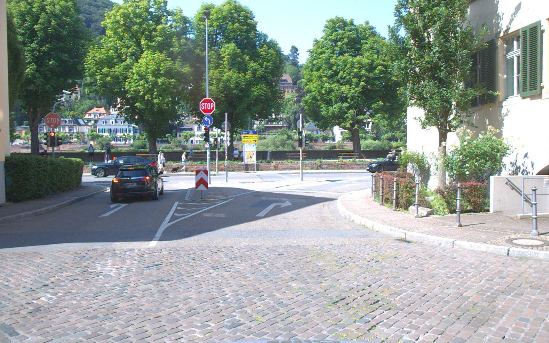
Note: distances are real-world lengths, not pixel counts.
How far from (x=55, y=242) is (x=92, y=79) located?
3551 cm

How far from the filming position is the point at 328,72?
163 ft

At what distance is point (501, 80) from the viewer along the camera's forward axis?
1409 centimetres

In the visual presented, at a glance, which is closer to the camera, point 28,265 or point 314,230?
point 28,265

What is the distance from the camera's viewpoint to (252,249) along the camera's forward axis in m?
8.36

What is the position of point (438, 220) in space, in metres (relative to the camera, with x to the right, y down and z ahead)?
(3.80, 1.17, 10.97)

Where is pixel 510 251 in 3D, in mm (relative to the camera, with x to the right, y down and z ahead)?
(3961, 1346, 7912)

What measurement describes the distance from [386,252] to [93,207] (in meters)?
12.4

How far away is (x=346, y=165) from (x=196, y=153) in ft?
47.1

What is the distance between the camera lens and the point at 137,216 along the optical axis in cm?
1385

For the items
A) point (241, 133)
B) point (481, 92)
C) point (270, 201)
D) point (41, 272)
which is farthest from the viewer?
point (241, 133)

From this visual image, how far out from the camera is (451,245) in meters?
8.72

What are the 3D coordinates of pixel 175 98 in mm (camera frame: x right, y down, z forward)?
(-9970, -6513, 44660)

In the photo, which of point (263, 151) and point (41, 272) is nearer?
point (41, 272)

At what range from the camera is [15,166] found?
17.4m

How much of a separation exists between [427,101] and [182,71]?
31846 mm

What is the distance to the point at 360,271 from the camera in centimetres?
671

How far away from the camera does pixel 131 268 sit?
6.89m

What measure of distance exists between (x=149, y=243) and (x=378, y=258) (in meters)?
4.49

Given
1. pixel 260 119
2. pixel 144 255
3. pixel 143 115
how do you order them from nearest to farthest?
1. pixel 144 255
2. pixel 143 115
3. pixel 260 119

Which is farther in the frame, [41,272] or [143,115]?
[143,115]

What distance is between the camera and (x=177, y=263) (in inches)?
282

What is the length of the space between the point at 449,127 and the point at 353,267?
8627 millimetres
